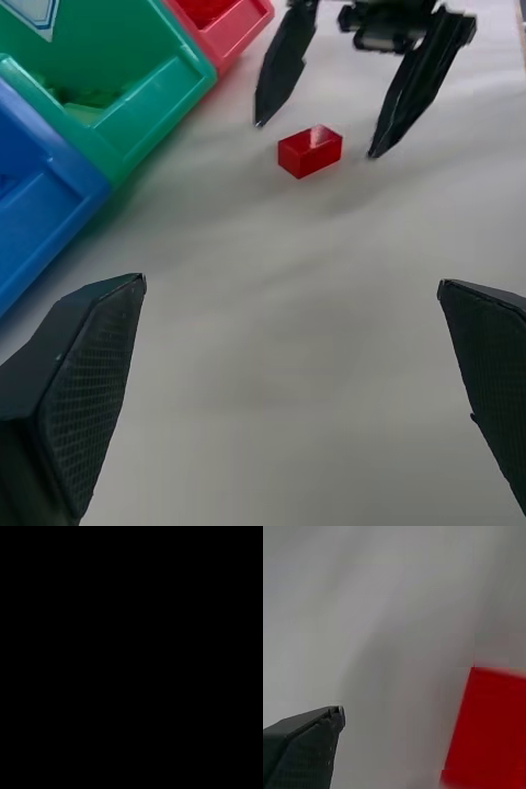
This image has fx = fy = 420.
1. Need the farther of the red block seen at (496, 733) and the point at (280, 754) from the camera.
The red block seen at (496, 733) lies farther out.
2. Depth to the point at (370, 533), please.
About 167 millimeters from the camera.
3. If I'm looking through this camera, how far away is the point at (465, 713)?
106 millimeters from the camera.
